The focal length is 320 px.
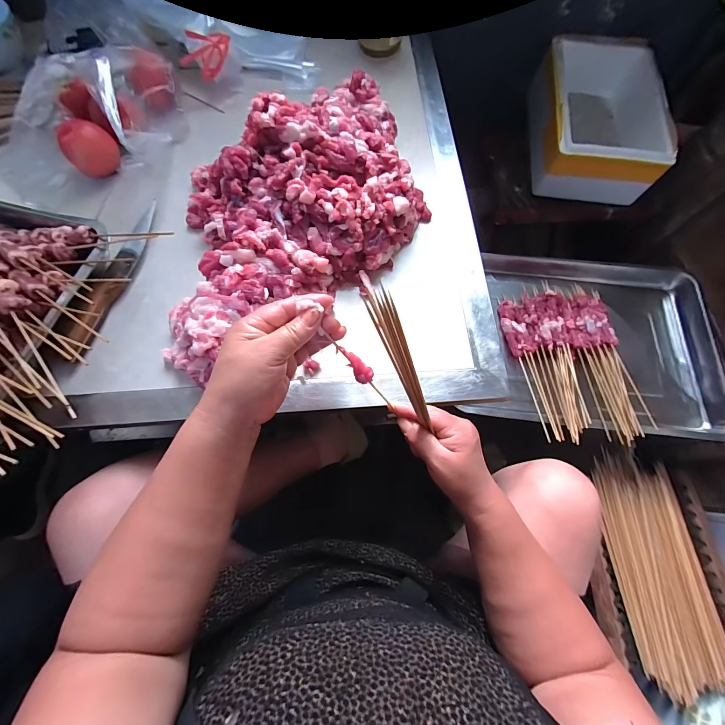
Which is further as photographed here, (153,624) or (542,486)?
(542,486)

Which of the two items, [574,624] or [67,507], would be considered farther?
[67,507]

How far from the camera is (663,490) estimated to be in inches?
22.58

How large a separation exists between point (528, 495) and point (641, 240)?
0.82 m

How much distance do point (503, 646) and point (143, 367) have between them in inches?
19.34

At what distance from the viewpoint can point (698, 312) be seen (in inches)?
23.80

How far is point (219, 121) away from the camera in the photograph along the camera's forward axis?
0.53 m

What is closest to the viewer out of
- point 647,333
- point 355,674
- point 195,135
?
point 355,674

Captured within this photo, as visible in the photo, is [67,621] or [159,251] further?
[159,251]

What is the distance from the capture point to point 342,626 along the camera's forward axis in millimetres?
268

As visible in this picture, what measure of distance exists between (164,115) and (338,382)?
1.664ft

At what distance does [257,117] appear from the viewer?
0.38m

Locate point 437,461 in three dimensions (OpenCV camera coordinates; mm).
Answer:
(75, 98, 321)

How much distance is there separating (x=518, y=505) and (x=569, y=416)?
8.04 inches

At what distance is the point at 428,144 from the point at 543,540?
573 millimetres

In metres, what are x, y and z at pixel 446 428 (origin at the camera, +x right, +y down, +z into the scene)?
(0.086, 0.067, 0.328)

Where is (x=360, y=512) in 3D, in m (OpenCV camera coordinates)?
(-0.004, 0.362, 0.776)

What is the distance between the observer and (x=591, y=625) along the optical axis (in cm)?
31.3

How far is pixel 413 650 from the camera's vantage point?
25.1cm

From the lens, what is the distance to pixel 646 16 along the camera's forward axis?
2.520 feet

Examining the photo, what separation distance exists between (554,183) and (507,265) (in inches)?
7.66

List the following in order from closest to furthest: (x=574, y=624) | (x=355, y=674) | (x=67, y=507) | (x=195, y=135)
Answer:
(x=355, y=674) → (x=574, y=624) → (x=67, y=507) → (x=195, y=135)

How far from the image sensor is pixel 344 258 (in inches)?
15.50
